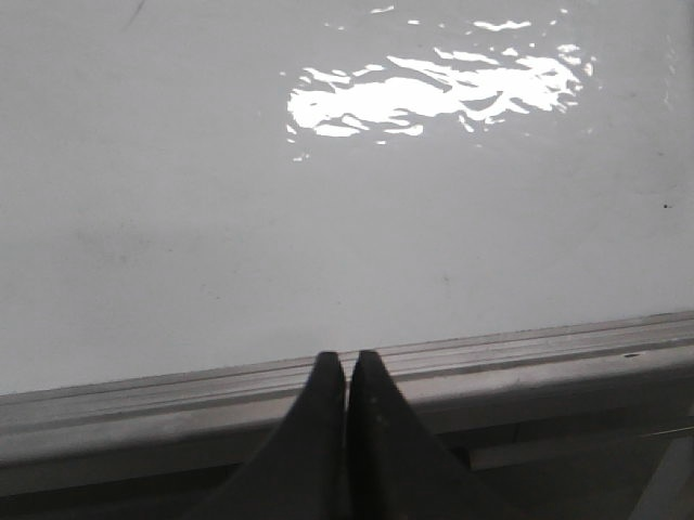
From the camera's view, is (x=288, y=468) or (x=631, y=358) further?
(x=631, y=358)

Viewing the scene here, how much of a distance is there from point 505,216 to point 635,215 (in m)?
0.05

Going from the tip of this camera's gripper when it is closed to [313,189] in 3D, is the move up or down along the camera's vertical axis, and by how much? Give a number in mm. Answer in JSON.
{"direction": "up", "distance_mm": 49}

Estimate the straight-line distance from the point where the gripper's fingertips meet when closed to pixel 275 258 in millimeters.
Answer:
66

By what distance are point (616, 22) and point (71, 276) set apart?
21.0 cm

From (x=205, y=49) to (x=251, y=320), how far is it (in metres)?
0.10

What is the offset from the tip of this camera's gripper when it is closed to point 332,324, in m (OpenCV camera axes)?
(-0.004, -0.006, 0.053)

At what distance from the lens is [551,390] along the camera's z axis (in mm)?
168

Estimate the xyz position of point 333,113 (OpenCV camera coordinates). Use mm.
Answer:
(-5, -43, 185)

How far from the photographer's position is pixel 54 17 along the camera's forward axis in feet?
0.60

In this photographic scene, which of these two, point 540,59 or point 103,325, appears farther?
point 540,59

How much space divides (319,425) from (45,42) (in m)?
0.17

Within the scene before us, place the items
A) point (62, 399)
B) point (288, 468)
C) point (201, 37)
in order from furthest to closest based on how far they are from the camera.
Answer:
point (201, 37) > point (62, 399) > point (288, 468)

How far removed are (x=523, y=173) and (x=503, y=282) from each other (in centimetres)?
3.9

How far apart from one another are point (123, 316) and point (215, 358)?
31mm

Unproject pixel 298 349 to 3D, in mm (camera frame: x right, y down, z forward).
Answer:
(-15, 35, 167)

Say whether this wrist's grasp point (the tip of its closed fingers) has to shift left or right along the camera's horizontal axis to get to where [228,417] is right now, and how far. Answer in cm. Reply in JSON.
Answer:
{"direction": "left", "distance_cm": 3.5}

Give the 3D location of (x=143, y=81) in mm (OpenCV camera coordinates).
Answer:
(-69, -53, 182)

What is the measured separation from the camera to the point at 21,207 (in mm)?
170

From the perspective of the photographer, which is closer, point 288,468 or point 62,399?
point 288,468

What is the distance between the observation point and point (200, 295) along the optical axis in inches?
6.63

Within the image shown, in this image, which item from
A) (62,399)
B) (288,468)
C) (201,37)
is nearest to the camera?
(288,468)

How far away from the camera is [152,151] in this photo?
0.582 feet

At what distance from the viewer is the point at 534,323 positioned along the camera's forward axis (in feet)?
0.57

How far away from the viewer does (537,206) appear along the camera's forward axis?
18.3 centimetres

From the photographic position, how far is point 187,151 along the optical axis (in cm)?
17.8

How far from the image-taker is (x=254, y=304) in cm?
16.9
